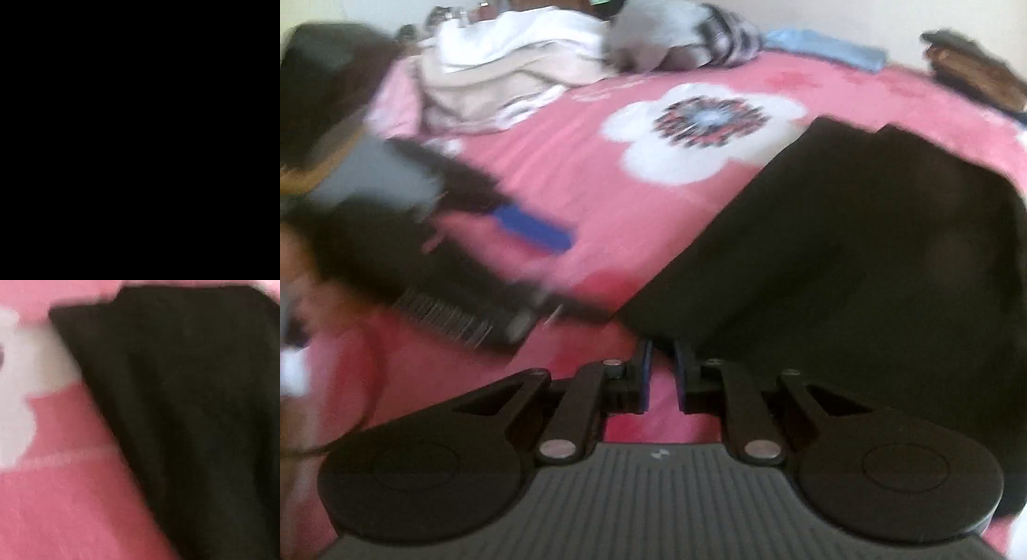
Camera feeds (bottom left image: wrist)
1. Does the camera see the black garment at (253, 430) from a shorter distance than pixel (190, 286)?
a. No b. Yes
b
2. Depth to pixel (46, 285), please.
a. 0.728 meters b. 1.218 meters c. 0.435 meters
c
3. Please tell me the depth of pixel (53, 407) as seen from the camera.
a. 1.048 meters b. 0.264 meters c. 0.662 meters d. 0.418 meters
b
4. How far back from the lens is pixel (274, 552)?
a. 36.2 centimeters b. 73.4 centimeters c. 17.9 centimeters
c
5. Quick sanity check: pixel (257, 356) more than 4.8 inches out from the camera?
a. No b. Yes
b
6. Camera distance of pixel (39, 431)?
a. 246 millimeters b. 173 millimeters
a
